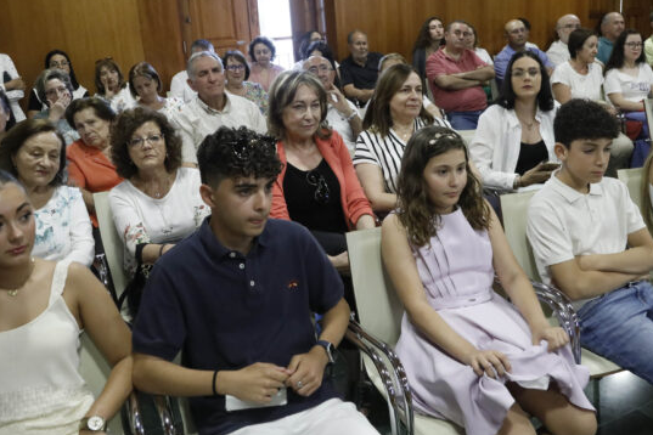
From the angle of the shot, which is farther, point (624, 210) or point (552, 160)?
point (552, 160)

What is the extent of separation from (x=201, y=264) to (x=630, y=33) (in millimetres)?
4237

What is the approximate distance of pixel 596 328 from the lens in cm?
190

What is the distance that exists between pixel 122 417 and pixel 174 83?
4234 millimetres

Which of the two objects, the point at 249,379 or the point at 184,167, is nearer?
the point at 249,379

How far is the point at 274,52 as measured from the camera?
531 centimetres

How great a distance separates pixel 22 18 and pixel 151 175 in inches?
167

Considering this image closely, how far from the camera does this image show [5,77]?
543 cm

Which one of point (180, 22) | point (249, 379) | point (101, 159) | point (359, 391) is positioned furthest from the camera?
point (180, 22)

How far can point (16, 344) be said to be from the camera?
1.47 meters

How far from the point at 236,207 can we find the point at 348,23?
5.66 m

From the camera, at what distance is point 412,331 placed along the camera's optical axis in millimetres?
1841

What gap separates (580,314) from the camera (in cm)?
197

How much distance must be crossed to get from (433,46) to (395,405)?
501 centimetres

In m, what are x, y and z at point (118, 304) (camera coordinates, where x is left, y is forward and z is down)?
(0.78, 2.37, 0.32)

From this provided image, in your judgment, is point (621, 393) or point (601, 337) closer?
point (601, 337)

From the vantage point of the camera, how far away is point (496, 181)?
9.52ft

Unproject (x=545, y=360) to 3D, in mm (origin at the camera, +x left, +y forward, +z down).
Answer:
(-575, 1604, 374)

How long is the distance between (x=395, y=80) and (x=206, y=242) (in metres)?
1.53

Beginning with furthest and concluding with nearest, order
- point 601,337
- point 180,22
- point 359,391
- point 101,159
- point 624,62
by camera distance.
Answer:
1. point 180,22
2. point 624,62
3. point 101,159
4. point 359,391
5. point 601,337

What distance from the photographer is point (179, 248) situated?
5.08 feet

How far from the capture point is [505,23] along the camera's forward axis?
24.7 ft

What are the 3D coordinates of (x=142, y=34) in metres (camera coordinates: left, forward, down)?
(1.81, 6.13, -1.81)
